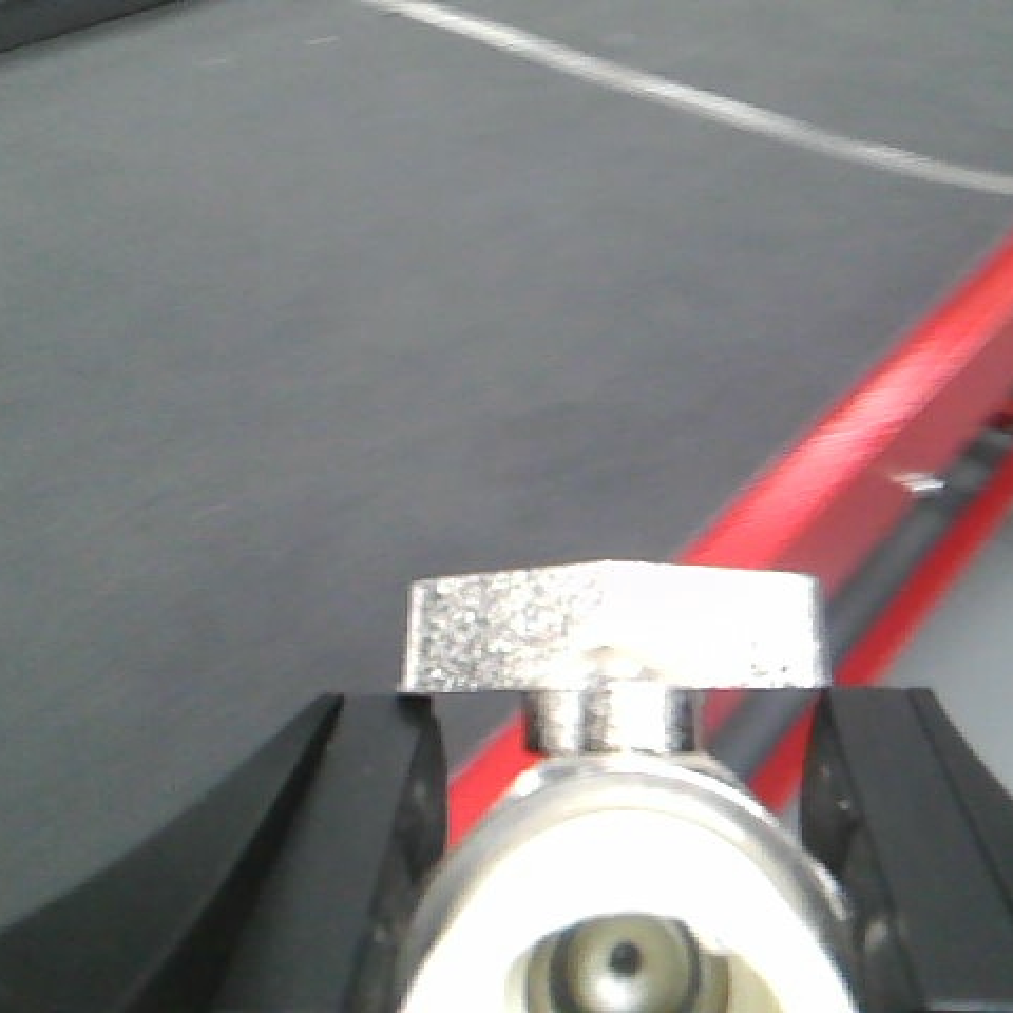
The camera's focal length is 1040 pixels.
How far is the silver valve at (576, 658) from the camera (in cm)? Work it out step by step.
Actual span ≈ 4.6 cm
Edge pixels: (403, 661), (821, 654)
Span in the image = sqrt((821 - 403)^2 + (661 - 654)^2) = 418 px
Depth = focal length * actual span / span in the image = 1040 * 4.6 / 418 = 11.4 cm
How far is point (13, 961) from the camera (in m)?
0.07
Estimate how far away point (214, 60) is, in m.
0.97
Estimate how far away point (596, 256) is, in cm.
65.8
